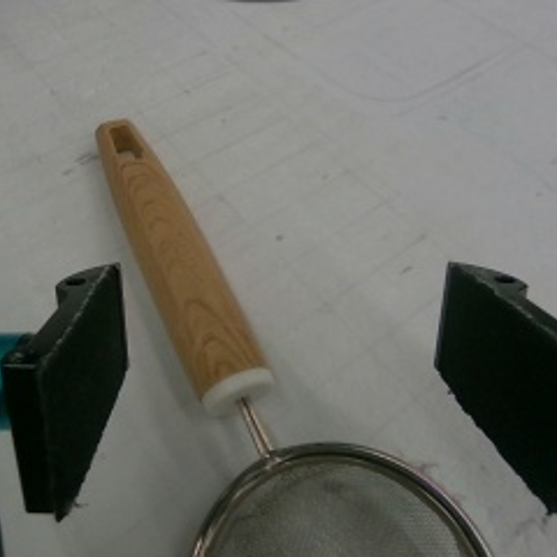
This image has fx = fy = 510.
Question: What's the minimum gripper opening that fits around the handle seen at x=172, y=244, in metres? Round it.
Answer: 0.02 metres

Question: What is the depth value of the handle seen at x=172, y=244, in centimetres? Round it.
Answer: The handle seen at x=172, y=244 sits about 15 centimetres away.

